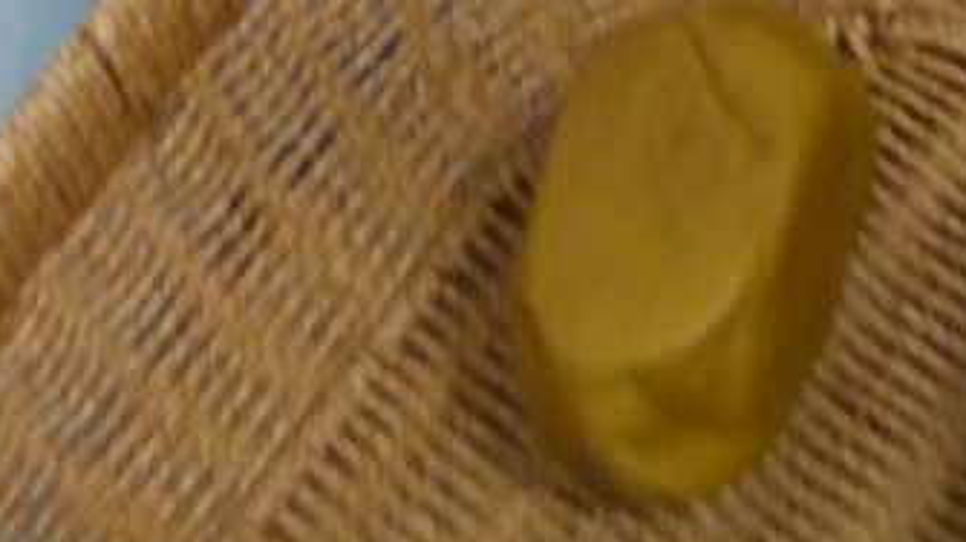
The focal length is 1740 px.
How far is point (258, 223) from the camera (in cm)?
33.3
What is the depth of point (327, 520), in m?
0.332
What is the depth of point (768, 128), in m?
0.287
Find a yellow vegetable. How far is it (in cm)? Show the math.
Position in the image: (705, 185)
Endpoints: (613, 488), (758, 4)
Size in pixels = sqrt((758 - 613)^2 + (488 - 4)^2) = 505 px
True size: about 8.6 cm
Distance = focal length * true size / size in pixels = 1740 * 8.6 / 505 = 29.6 cm
